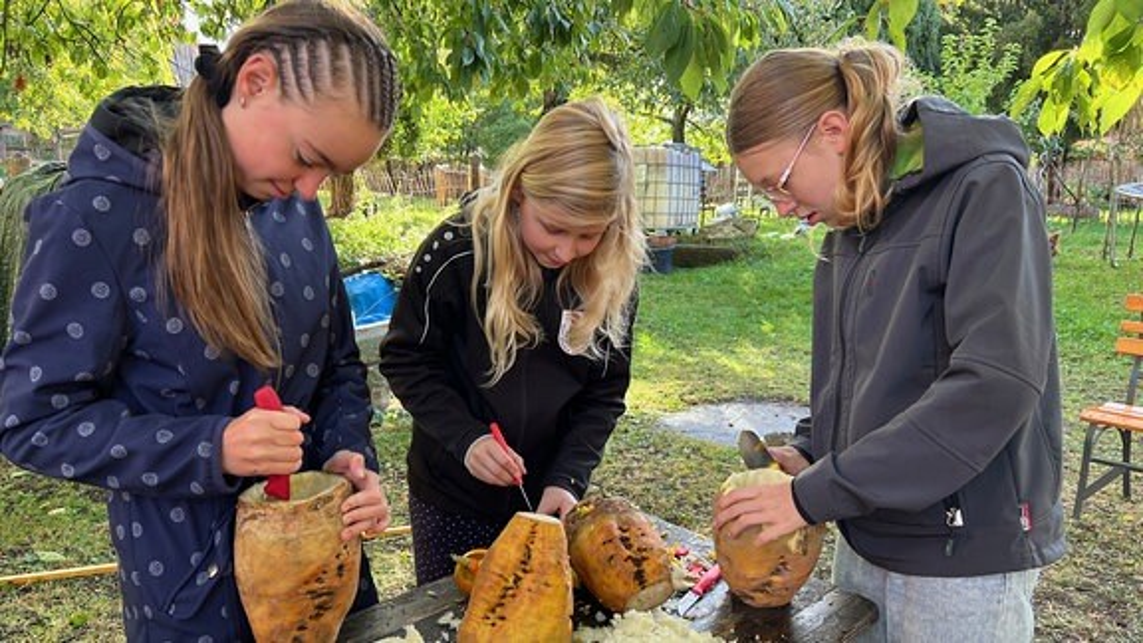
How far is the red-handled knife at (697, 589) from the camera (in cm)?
187.1
